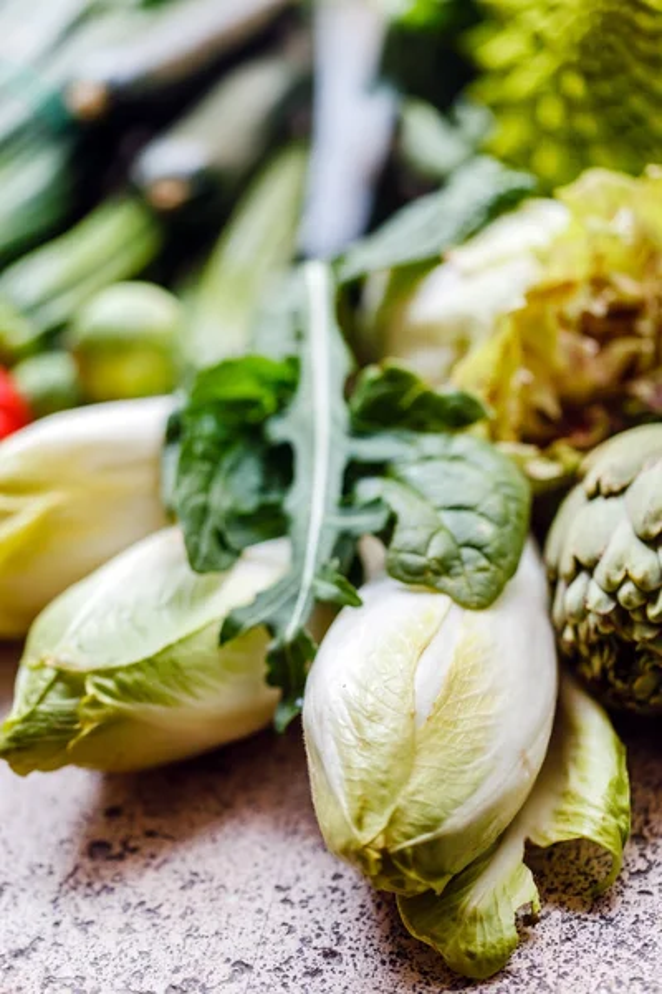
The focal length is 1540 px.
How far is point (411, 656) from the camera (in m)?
0.368
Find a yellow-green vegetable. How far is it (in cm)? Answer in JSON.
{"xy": [128, 342], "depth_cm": 53.0}
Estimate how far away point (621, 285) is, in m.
0.435
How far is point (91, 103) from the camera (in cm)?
61.0
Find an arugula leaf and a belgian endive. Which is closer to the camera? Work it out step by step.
Arugula leaf: at (307, 497), depth ≈ 42.0 cm
Belgian endive: at (452, 757), depth ≈ 35.4 cm
Depths: 35.4 < 42.0
Closer: belgian endive
